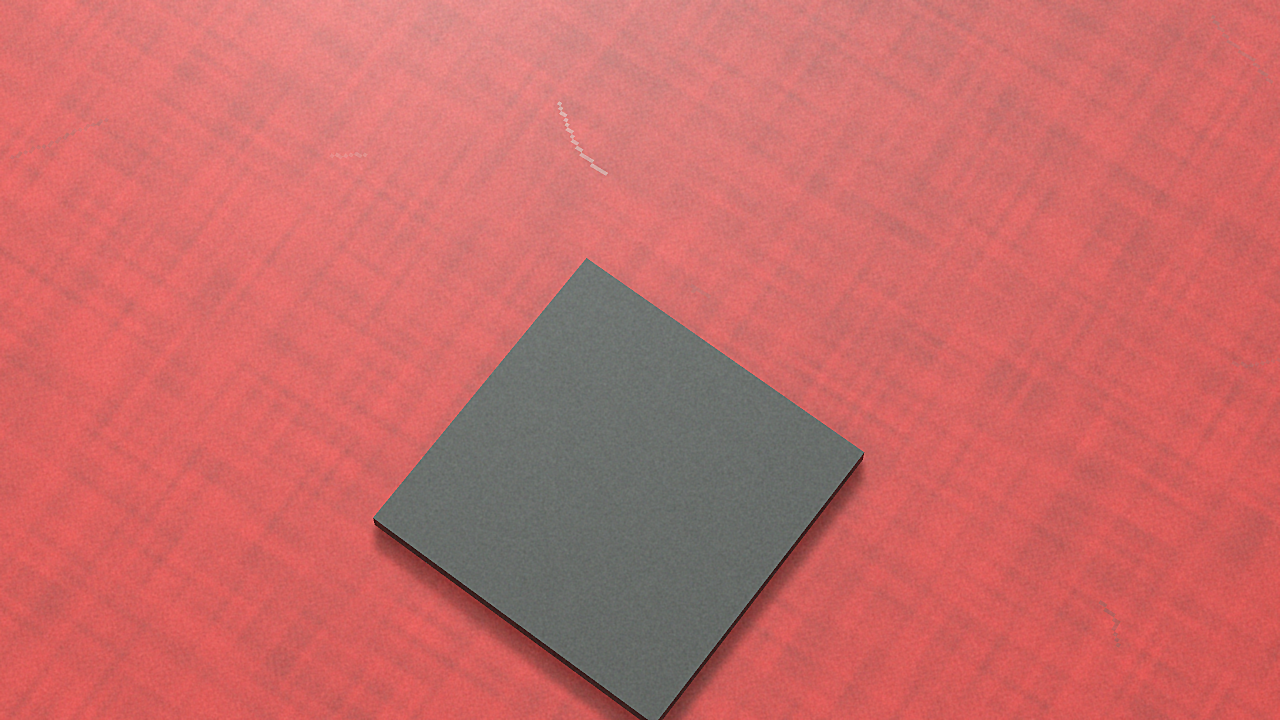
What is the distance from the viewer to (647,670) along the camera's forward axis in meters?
0.510

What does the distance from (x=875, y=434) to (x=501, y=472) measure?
62mm

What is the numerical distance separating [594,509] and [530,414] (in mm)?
19

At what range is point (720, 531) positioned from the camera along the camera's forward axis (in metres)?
0.518

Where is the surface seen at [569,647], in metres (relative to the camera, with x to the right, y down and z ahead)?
(-0.011, 0.046, 0.511)

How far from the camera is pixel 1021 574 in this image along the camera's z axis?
520 millimetres

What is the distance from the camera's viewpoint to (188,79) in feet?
1.808

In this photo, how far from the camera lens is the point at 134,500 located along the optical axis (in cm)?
52.4

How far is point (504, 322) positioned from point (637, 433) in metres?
0.031

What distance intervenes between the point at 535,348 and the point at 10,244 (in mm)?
91

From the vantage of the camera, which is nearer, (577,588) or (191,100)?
(577,588)

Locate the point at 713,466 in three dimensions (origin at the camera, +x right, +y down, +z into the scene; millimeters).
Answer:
(12, 17, 522)

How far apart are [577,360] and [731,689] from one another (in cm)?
6.0

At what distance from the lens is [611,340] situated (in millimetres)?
530

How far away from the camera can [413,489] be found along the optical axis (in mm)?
521

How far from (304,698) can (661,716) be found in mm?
57

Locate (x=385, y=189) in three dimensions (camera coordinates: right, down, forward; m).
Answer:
(-0.043, -0.029, 0.544)

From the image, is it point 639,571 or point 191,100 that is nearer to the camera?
point 639,571

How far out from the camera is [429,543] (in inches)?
20.37

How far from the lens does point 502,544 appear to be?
517 mm
